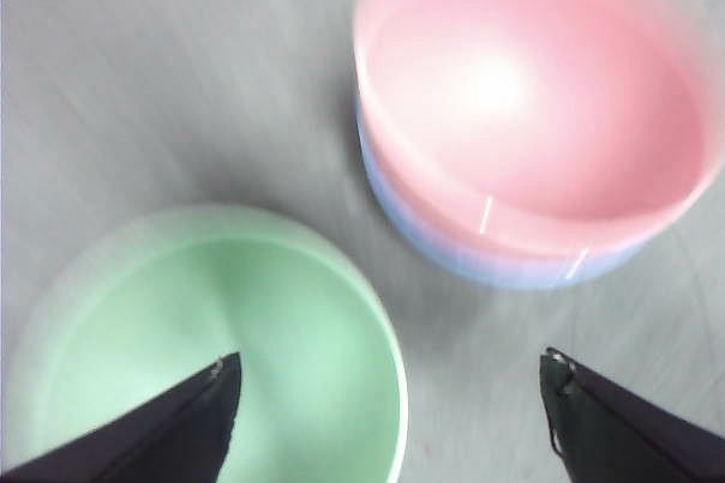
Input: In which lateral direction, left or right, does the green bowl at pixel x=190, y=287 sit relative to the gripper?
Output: left
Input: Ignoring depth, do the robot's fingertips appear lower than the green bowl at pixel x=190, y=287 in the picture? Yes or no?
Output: yes
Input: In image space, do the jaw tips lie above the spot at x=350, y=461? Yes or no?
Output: yes
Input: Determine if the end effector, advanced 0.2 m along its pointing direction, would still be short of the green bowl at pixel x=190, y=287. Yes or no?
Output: no
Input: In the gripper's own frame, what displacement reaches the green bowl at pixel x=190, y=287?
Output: left: 0.090 m, then down: 0.025 m, then forward: 0.107 m
